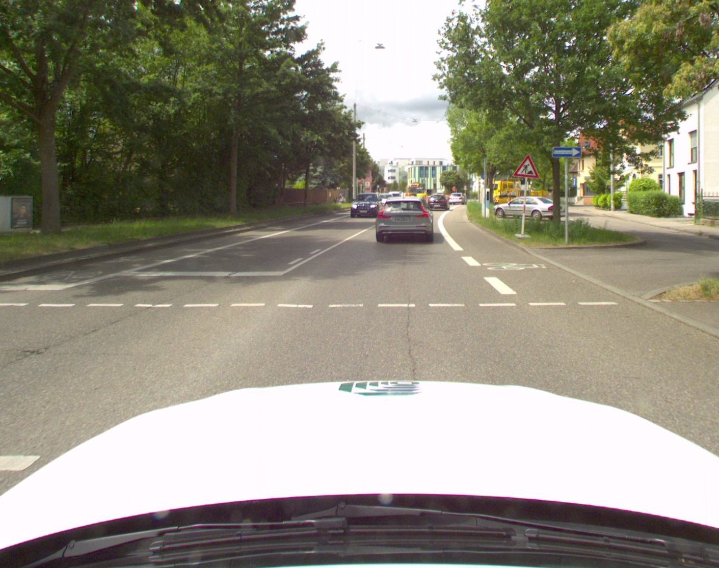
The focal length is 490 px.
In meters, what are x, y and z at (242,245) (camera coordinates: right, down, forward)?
(-3.62, -1.22, 15.51)

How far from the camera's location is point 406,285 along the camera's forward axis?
8446 millimetres

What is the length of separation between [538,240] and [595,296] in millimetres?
6951

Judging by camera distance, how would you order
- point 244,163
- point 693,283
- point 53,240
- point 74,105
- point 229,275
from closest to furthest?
point 693,283 → point 229,275 → point 53,240 → point 74,105 → point 244,163

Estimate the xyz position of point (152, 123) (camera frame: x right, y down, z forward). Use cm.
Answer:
(-963, -733, 2227)

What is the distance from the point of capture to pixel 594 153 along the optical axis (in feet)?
52.2

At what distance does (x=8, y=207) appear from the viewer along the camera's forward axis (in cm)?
1449

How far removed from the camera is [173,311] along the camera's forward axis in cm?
695

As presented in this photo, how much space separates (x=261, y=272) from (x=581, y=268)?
20.9ft

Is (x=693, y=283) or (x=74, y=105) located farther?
(x=74, y=105)

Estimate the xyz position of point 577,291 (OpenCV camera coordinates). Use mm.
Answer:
(3354, 96, 7647)

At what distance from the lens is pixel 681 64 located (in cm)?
717

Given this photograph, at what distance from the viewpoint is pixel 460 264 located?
35.4 ft

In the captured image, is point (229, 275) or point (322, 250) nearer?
point (229, 275)

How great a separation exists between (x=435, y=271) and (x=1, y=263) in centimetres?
852

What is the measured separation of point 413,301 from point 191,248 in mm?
9595

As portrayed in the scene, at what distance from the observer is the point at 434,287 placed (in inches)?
328

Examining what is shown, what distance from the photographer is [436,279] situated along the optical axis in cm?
897

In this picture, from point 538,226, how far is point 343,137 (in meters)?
23.1

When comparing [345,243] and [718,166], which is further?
[718,166]

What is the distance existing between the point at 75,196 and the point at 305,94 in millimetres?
11351

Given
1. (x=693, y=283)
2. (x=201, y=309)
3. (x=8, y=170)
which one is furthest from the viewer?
(x=8, y=170)

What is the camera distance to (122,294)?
8.17 meters
